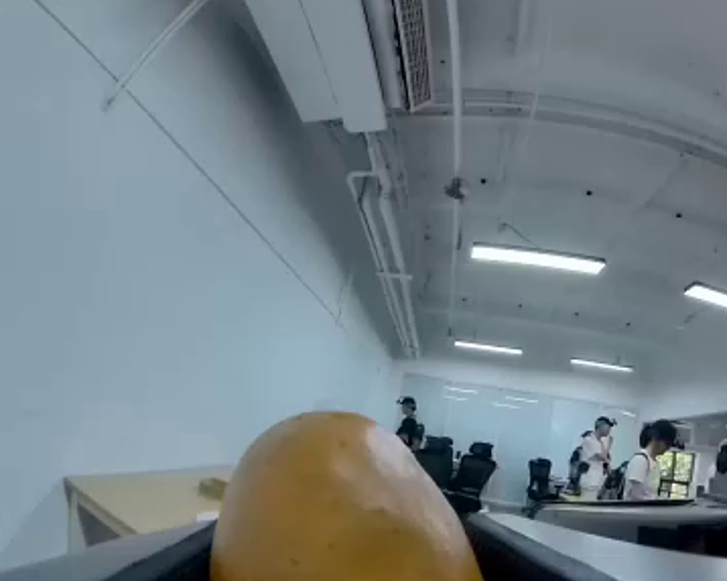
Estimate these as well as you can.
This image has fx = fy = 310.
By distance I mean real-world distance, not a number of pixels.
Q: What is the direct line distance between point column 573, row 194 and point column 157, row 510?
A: 360 cm
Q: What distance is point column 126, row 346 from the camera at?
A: 92 cm
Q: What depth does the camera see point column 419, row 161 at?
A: 279 cm
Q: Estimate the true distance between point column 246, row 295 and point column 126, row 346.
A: 75 cm
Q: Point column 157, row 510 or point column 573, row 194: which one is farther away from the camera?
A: point column 573, row 194
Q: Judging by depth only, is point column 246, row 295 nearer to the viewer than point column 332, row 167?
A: yes
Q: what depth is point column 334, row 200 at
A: 268 cm
